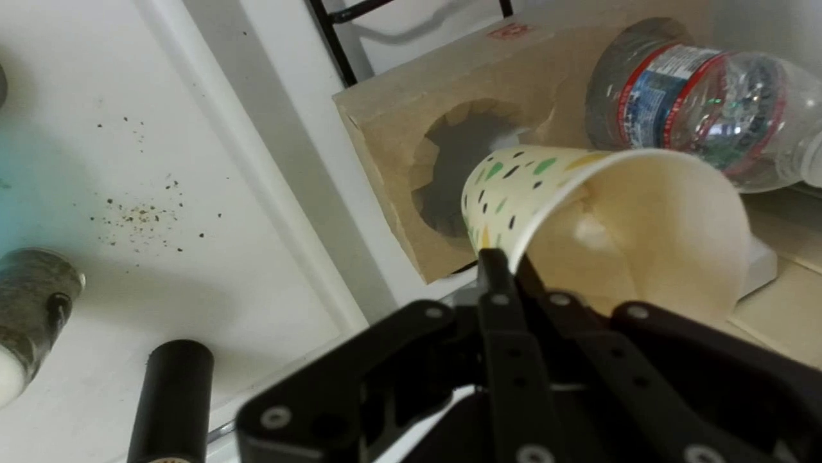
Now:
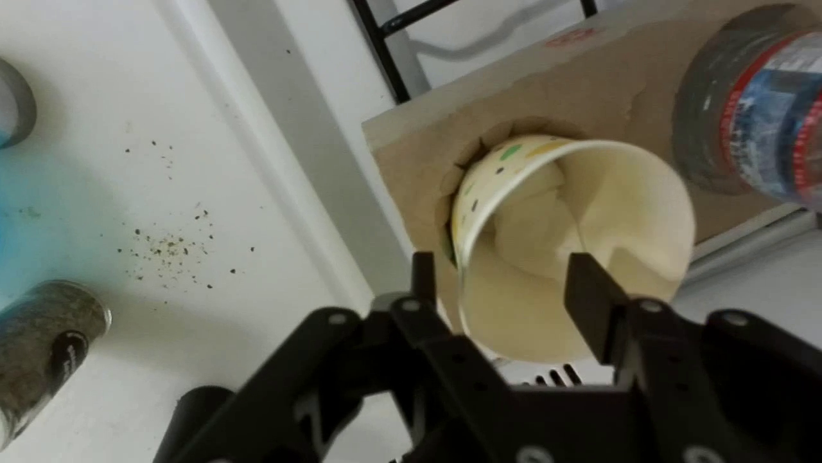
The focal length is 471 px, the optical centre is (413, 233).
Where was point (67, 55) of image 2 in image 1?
[38, 34]
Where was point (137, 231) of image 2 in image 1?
[110, 201]
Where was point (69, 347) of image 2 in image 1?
[59, 307]
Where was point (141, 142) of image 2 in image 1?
[113, 118]
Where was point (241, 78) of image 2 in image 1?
[208, 60]
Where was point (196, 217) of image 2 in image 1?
[167, 187]
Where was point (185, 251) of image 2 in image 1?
[156, 218]
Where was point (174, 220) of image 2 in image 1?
[145, 189]
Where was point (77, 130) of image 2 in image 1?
[48, 106]
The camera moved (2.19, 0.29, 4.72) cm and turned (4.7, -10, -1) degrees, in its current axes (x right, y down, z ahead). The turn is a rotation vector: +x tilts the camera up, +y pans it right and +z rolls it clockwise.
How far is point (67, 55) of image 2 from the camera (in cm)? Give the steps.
Match in image 1: (38, 34)
Lens distortion: small
With the camera's turn undone = (38, 34) rotated by (-4.7, 10, 1) degrees = (168, 92)
Parallax in x = 168 − 67 = 101 px
Pixels from centre = 168 − 413 = -245 px
Depth = (focal length × move right − pixels from centre × move ahead) ÷ parallax = (471 × 2.19 − (-245) × 4.72) ÷ 101 = (1031.49 − (-1156.4)) ÷ 101 = 2187.89 ÷ 101 = 21.7 cm
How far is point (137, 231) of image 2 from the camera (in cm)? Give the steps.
Match in image 1: (110, 201)
Lens distortion: small
With the camera's turn undone = (110, 201) rotated by (-4.7, 10, 1) degrees = (216, 237)
Parallax in x = 216 − 137 = 79 px
Pixels from centre = 216 − 413 = -197 px
Depth = (focal length × move right − pixels from centre × move ahead) ÷ parallax = (471 × 2.19 − (-197) × 4.72) ÷ 79 = (1031.49 − (-929.84)) ÷ 79 = 1961.33 ÷ 79 = 24.8 cm
